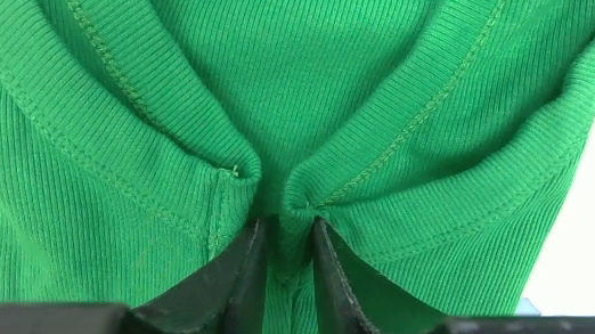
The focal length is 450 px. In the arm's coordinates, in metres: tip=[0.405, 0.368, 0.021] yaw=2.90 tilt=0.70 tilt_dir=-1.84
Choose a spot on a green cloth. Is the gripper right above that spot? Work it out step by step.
Green cloth: at (181, 70)
Spot straight below the gripper: (288, 230)
Gap right in the picture ≈ -0.033 m
Gap up in the picture ≈ 0.052 m
Picture right, in the arm's axes = (cos(yaw), sin(yaw)) = (cos(2.90), sin(2.90)) = (-0.971, 0.239)
Picture up, in the arm's axes = (-sin(yaw), cos(yaw)) = (-0.239, -0.971)
Move = gap right × picture right + gap up × picture up = -0.033 × (-0.971, 0.239) + 0.052 × (-0.239, -0.971) = (0.020, -0.058) m
New position = tip + move = (0.405, 0.368) + (0.020, -0.058) = (0.425, 0.310) m
Length of the move = √(0.020² + (-0.058)²) = 0.061 m
Lined up (within 0.02 m)? 0.061 ≥ 0.02, so no
